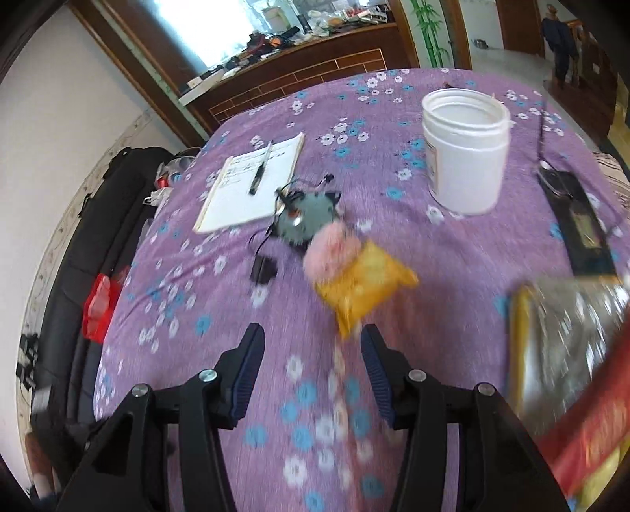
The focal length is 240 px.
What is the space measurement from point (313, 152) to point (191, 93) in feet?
3.807

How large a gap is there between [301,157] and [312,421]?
348 millimetres

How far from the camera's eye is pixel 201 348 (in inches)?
10.18

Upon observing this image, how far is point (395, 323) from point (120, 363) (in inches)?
17.91

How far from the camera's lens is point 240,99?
0.989m

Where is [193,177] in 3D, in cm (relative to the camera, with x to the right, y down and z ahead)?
(-27.4, -20.9, 49.0)

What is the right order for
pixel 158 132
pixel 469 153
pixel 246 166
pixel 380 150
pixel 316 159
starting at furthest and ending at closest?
pixel 158 132 → pixel 246 166 → pixel 316 159 → pixel 380 150 → pixel 469 153

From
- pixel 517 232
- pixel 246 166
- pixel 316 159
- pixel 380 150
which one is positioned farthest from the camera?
pixel 246 166

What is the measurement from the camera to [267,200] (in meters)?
0.328

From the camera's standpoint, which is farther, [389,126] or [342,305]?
[389,126]

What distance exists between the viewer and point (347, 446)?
0.153m

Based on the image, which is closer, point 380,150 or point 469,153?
point 469,153

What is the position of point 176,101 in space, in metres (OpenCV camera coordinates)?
(-0.880, -1.070, 1.118)

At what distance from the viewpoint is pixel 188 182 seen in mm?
485

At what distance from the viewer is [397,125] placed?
1.031 ft

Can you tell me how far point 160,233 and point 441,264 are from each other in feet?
1.619

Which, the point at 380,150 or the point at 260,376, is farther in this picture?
the point at 380,150

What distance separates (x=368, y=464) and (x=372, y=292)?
0.470 feet

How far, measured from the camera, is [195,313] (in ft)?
0.948

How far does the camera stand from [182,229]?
0.399m

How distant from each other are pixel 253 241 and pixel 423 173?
226mm

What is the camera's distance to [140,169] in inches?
41.31

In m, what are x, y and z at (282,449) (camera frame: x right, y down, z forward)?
(-0.026, 0.161, 0.169)
